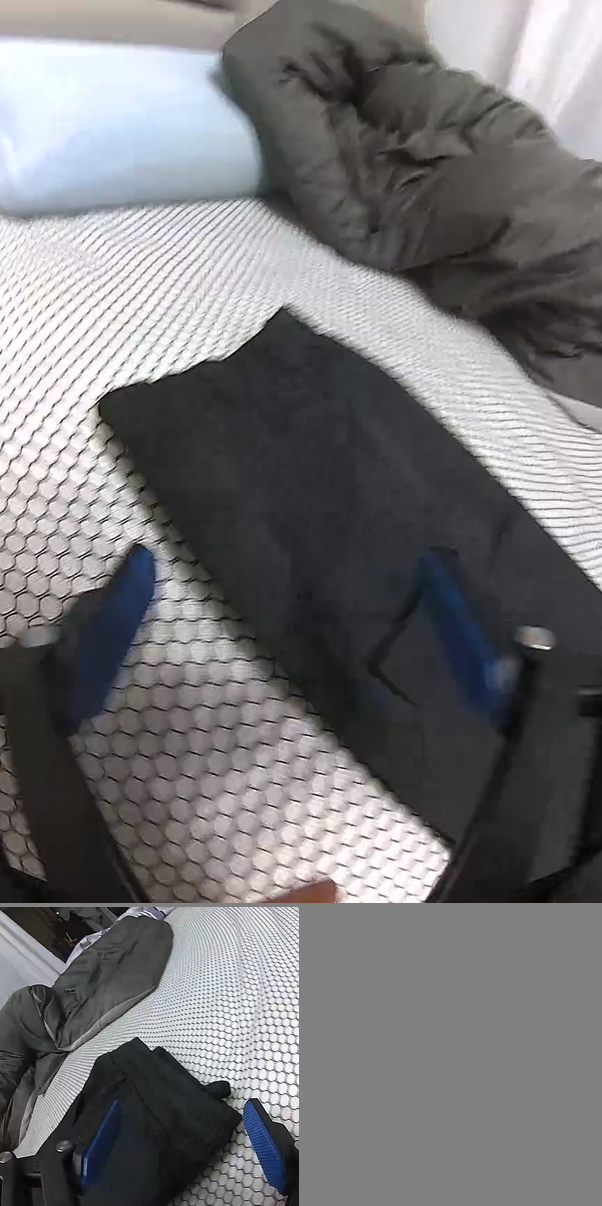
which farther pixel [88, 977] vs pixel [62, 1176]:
Pixel [88, 977].
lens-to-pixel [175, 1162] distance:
7 in.
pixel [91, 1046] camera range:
24 in.
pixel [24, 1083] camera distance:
32 in.
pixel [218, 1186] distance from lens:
6 in.
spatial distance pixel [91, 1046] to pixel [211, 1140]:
20 in.
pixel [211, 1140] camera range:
6 in.
